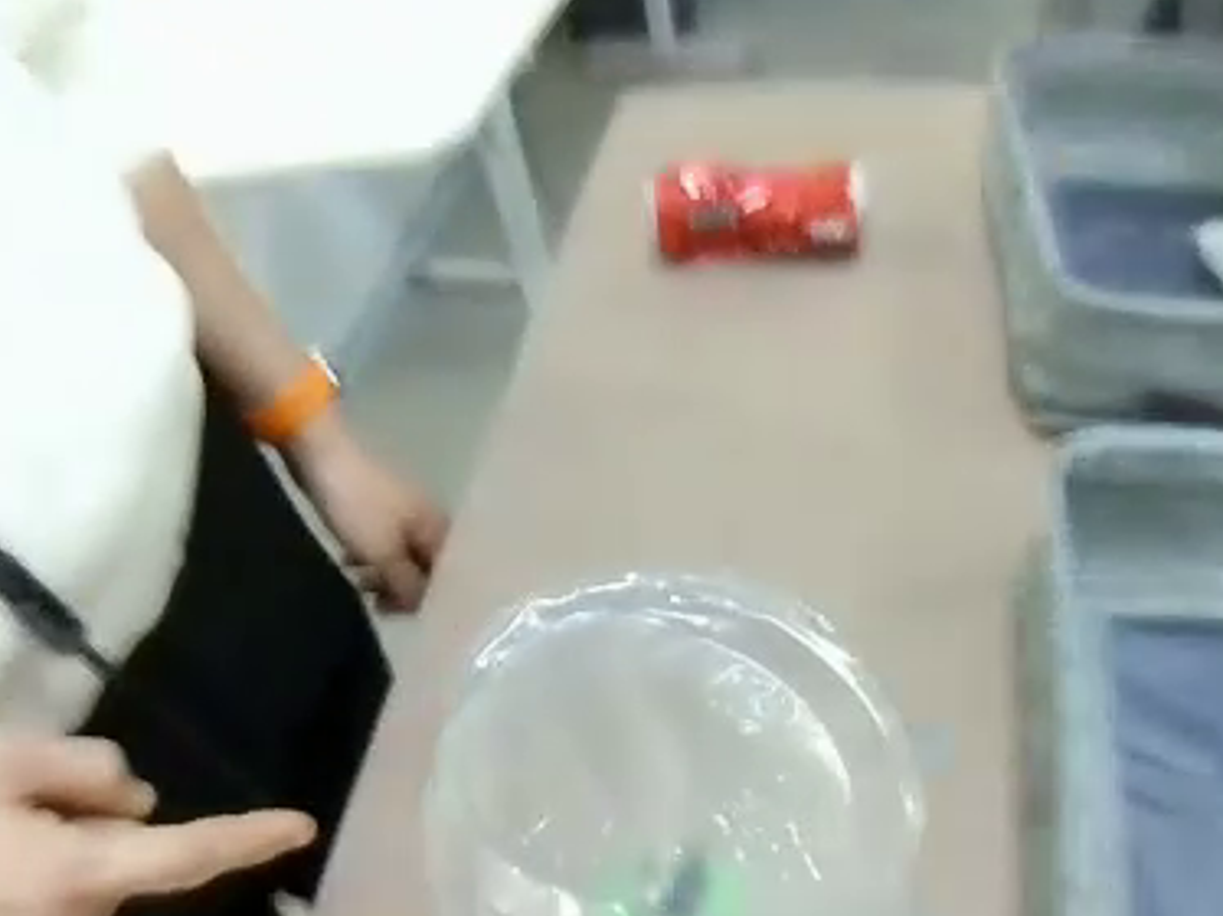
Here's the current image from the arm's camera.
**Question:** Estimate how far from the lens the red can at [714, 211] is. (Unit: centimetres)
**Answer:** It's 66.3 cm away.

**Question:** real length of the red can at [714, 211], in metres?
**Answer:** Best guess, 0.121 m.

